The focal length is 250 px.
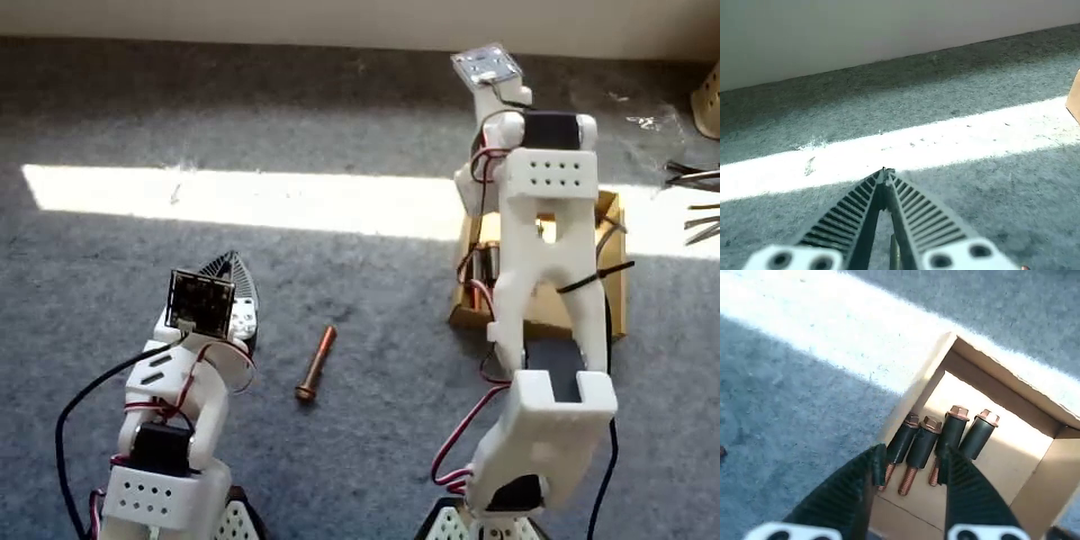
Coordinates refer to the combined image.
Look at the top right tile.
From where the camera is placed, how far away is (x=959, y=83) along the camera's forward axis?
1.204 ft

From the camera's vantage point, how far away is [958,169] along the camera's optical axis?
0.256m

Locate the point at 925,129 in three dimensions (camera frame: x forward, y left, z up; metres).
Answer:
(0.305, -0.030, 0.007)

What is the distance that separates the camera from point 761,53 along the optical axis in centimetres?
40.7

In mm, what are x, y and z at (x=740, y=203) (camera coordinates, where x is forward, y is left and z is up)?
(259, 163, -69)

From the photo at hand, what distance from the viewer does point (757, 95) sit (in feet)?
1.351

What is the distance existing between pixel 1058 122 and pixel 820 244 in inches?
11.61

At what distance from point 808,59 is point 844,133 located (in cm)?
18.4

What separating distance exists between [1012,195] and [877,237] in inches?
4.94

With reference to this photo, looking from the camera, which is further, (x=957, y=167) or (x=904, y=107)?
(x=904, y=107)

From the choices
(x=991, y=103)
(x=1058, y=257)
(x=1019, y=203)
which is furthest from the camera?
(x=991, y=103)

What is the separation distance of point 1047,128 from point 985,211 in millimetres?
132

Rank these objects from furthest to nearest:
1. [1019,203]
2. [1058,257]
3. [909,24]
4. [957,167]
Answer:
[909,24] > [957,167] > [1019,203] > [1058,257]

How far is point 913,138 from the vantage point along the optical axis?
29.6 centimetres

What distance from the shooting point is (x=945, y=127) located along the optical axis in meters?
0.305

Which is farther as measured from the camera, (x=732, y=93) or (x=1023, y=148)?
(x=732, y=93)

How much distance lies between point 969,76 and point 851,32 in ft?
0.654

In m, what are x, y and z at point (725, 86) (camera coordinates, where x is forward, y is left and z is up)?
(0.432, 0.296, 0.083)

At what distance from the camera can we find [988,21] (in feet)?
1.426

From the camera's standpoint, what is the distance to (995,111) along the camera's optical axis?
314 millimetres

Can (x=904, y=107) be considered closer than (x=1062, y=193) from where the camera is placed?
No

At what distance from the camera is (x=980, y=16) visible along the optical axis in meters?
0.426

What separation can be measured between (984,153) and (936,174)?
0.185ft
